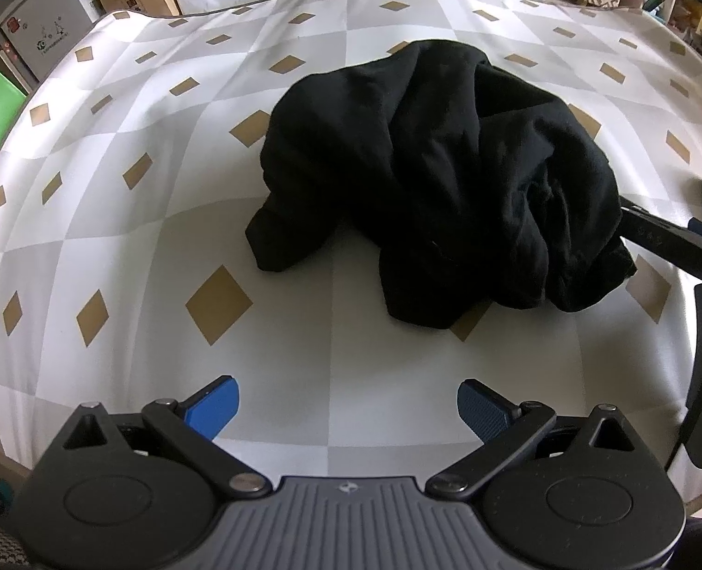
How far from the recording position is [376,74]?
7.51 inches

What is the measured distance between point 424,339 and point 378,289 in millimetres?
45

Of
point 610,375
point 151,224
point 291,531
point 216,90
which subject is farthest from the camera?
point 216,90

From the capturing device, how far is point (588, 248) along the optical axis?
0.170 m

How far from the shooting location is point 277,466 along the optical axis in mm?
188

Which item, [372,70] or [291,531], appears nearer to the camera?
[291,531]

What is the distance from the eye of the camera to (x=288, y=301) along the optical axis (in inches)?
9.11

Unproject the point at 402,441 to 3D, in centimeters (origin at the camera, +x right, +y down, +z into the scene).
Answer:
(3.0, 9.2, 18.8)

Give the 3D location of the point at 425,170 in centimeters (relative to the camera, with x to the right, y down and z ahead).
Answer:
(3.6, -5.5, 15.7)

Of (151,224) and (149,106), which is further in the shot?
(149,106)

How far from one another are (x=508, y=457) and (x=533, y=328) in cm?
16.2

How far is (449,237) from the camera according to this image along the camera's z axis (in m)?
0.156

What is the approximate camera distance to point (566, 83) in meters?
0.336

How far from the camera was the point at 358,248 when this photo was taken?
0.242 meters

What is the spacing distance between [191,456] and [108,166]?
0.451m

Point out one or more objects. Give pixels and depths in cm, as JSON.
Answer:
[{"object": "checkered tablecloth", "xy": [160, 238], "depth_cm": 27.9}, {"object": "crumpled black garment", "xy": [438, 174], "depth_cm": 15.4}]

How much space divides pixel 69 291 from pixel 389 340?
33.9cm

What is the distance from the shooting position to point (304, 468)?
18.7 cm
